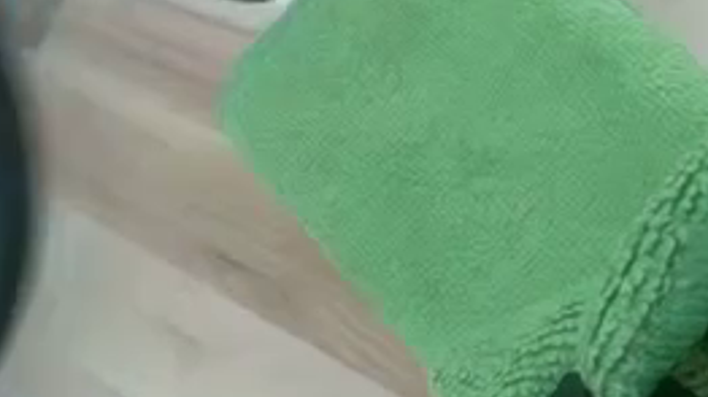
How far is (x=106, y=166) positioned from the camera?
31.7 centimetres

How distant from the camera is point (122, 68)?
1.059 ft

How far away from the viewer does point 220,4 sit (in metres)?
0.304

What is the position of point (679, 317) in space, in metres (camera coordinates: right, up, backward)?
(0.040, -0.014, -0.102)

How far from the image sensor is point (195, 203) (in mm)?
291

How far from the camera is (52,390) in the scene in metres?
0.307

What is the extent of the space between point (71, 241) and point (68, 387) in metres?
0.049

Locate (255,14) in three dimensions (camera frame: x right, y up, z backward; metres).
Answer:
(-0.029, 0.058, -0.295)

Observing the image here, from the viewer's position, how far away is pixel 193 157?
0.296 m

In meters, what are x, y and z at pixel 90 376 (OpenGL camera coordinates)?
(-0.083, -0.058, -0.299)

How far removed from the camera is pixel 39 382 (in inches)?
12.27

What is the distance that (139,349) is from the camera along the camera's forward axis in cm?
29.0

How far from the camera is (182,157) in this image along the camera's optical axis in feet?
0.977
